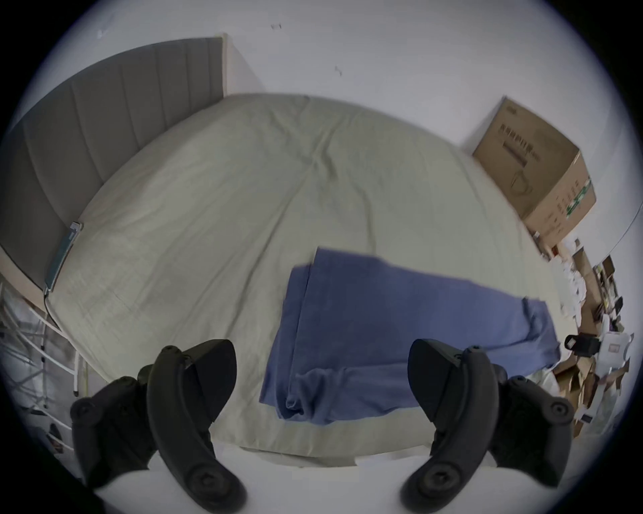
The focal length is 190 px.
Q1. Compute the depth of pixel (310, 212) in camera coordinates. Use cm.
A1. 27.0

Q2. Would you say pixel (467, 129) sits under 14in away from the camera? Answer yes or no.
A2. No

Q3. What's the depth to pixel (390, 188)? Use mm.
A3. 348

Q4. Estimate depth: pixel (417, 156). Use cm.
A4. 49.5

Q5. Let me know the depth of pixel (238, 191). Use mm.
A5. 273

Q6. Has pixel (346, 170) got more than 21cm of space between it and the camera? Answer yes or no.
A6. Yes

